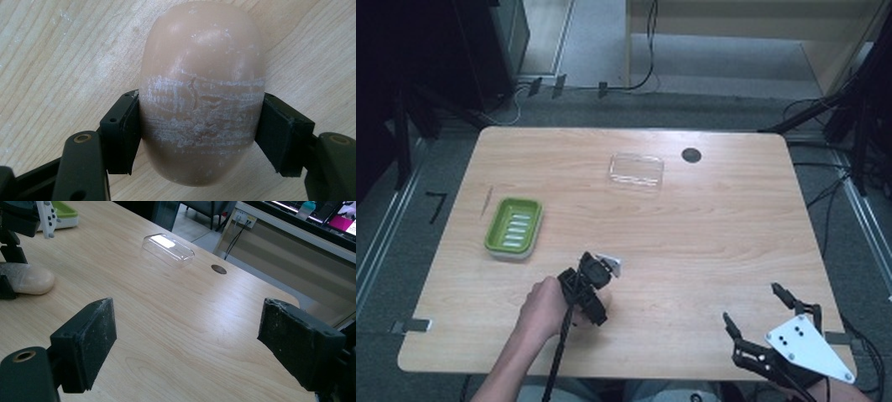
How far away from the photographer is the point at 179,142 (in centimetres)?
7.0

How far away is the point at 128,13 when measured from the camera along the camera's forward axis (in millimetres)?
92

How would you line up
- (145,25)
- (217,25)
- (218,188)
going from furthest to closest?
(218,188) → (145,25) → (217,25)

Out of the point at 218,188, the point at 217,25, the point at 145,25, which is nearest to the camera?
the point at 217,25

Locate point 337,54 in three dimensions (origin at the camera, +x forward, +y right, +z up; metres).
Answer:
(0.091, 0.080, 0.023)

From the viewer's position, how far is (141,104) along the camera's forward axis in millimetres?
75

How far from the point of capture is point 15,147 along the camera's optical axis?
12.0 cm

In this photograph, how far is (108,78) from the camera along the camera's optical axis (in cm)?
10.2

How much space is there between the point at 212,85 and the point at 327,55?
0.072 metres

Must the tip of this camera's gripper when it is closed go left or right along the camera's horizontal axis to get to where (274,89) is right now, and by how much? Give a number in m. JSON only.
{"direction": "right", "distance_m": 0.042}

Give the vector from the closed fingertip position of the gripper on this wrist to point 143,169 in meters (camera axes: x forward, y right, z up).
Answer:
(0.007, -0.033, -0.043)

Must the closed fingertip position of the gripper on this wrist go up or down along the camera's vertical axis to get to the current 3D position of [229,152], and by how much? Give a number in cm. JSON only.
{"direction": "down", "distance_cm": 1.9}

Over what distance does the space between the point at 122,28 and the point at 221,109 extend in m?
0.067

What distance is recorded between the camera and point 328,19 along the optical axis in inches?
3.41

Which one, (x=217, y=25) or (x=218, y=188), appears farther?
(x=218, y=188)

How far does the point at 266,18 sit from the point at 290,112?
0.049 metres

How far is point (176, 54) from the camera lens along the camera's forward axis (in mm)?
62

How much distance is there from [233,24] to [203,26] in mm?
11

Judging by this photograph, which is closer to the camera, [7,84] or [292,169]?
[292,169]

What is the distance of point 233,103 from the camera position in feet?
0.214

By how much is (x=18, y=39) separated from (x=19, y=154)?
75 mm

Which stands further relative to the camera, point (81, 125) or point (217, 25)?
point (81, 125)

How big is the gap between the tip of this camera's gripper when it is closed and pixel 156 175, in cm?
5.3

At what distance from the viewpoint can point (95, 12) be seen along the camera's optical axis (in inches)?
3.67

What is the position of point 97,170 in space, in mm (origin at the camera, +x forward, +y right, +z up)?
(52, -23, -20)

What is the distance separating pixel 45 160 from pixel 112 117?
9.1 cm

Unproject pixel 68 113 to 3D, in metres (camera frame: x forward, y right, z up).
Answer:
(0.110, -0.067, -0.008)
